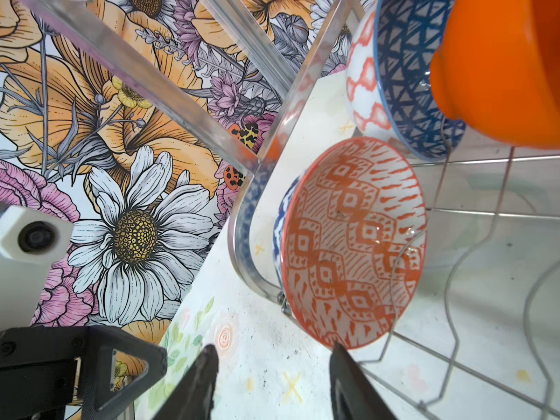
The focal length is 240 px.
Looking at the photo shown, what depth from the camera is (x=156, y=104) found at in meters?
0.125

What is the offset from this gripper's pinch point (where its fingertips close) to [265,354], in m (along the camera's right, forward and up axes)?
(-0.014, 0.182, -0.107)

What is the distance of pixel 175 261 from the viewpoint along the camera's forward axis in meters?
0.513

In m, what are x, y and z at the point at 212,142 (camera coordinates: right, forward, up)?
(-0.041, 0.144, 0.038)

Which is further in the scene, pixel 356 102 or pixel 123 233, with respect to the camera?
pixel 123 233

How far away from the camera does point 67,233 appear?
16.7cm

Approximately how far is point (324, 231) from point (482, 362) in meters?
0.128

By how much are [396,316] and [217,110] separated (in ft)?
1.605

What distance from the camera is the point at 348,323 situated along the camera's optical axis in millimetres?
152

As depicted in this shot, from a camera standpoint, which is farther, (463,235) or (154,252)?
(154,252)

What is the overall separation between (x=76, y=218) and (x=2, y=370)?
13.71 inches

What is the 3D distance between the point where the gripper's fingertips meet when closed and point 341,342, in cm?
6.2

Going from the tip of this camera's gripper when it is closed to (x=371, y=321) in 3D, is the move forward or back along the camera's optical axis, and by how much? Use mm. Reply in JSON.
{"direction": "forward", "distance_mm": 64}

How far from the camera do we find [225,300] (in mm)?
374

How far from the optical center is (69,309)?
1.372 ft

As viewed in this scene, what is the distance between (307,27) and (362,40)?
1.187 ft

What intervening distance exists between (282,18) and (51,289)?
2.046ft

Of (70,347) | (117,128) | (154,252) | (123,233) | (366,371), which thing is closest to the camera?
(70,347)

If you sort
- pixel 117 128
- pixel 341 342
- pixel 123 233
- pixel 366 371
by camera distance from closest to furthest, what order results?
pixel 341 342, pixel 366 371, pixel 117 128, pixel 123 233

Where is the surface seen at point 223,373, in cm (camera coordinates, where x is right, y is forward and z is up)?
(-7.6, 30.4, -20.6)

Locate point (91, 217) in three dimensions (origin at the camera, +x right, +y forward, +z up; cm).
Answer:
(-34.4, 41.5, -1.3)

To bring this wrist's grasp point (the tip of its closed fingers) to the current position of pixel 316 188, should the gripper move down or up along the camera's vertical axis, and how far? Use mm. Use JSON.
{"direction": "up", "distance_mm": 69}

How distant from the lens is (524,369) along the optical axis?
14.1 centimetres

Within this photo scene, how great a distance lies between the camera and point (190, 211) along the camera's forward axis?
0.513 metres

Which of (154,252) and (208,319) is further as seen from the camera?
(154,252)

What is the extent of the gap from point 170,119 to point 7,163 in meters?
0.249

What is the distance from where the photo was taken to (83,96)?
1.257ft
